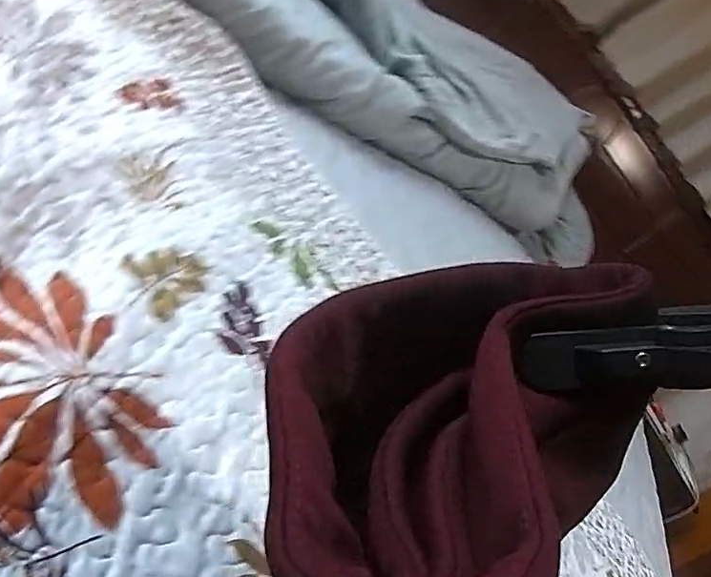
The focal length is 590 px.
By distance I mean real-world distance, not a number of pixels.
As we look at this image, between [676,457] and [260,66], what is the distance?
1.937m

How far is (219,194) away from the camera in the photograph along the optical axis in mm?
550

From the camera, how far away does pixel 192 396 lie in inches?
13.83

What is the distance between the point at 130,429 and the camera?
29.7cm

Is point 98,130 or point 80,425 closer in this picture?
point 80,425

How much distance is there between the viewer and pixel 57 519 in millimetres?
231

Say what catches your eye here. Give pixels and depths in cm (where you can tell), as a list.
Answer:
- dark maroon pants [426,525]
- folded grey-blue blanket [387,86]: 101.0 cm
- dark wooden headboard [578,76]: 185.6 cm

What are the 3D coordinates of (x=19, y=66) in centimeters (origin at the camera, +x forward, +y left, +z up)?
(40.3, 27.3, 20.1)

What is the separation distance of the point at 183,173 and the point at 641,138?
1.790m

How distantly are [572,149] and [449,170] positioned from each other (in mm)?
515

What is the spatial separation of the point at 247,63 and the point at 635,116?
153.0cm

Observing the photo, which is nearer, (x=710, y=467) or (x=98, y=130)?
(x=98, y=130)

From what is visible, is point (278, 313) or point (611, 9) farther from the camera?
point (611, 9)

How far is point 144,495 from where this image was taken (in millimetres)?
276

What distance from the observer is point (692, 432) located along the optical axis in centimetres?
211.2

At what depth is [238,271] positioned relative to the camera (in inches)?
19.54

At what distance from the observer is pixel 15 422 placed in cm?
24.2

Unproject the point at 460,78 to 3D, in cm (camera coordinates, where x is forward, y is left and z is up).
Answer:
(121.9, -21.1, 46.9)
